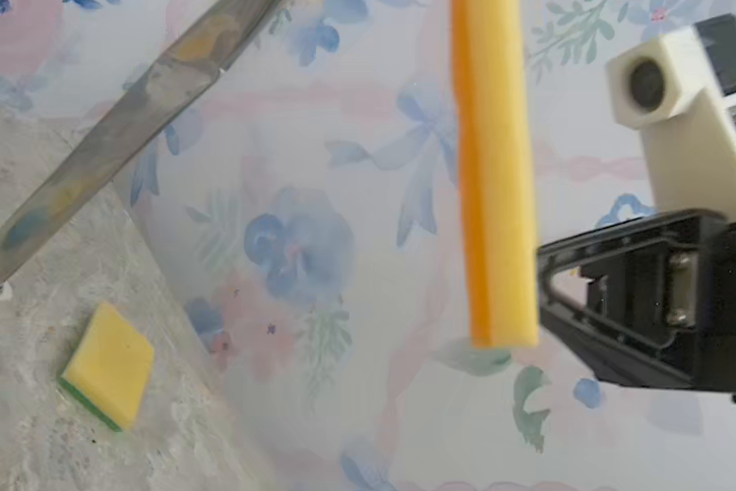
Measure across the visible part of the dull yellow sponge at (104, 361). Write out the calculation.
True size ≈ 7.3 cm
Edge pixels: (77, 347), (146, 383)
Size in the image = √((146 - 77)² + (383 - 347)²) = 78 px
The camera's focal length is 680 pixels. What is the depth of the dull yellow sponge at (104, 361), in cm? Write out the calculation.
Depth = focal length × true size / size in the image = 680 × 7.3 / 78 = 63.6 cm
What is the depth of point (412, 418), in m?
0.808
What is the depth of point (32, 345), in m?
0.568
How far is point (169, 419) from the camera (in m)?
0.672
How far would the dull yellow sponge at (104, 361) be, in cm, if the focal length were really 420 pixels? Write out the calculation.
Depth = focal length × true size / size in the image = 420 × 7.3 / 78 = 39.3 cm
